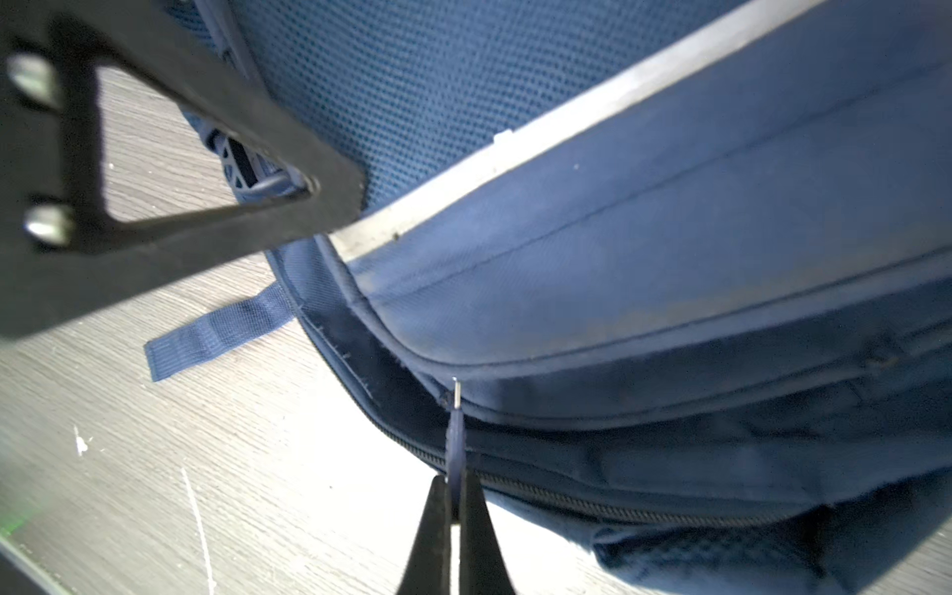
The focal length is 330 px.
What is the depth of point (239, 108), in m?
0.07
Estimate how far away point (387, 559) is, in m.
0.18
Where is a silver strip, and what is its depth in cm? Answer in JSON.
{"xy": [444, 184], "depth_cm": 8.4}
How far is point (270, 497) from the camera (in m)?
0.20
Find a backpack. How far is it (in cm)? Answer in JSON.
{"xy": [656, 244], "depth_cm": 7.5}
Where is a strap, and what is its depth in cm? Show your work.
Position in the image: (249, 319)
Opposite edges: (208, 314), (226, 352)
Apparent span = √((226 - 208)² + (352 - 314)²) = 42 px
Actual span ≈ 2.5 cm
Distance = focal length × actual span / apparent span = 330 × 2.5 / 42 = 19.6 cm
